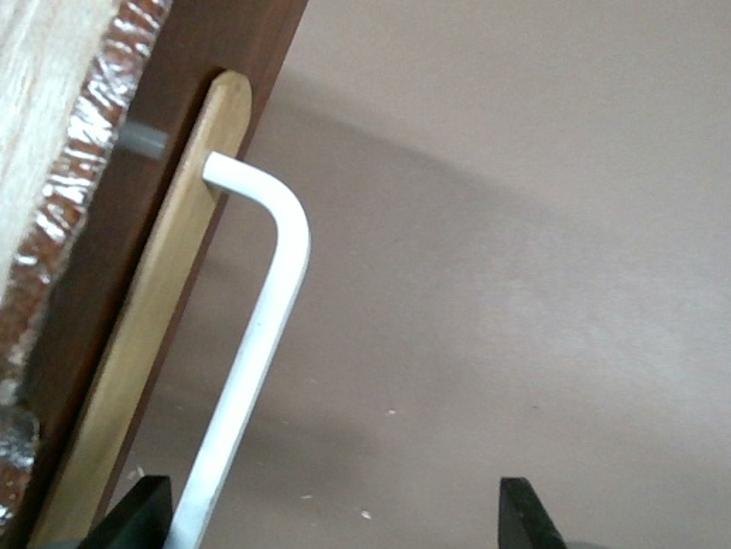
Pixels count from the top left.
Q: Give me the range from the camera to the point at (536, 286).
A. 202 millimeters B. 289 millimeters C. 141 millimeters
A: B
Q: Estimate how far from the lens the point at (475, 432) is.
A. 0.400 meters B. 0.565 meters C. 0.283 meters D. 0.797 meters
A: C
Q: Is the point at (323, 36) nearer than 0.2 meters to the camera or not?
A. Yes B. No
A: B
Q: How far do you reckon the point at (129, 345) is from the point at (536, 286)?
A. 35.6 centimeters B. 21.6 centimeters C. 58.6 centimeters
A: B
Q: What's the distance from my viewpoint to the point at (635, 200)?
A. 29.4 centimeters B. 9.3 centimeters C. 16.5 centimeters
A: A
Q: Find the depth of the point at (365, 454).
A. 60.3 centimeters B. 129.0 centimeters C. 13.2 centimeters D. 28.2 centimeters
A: D
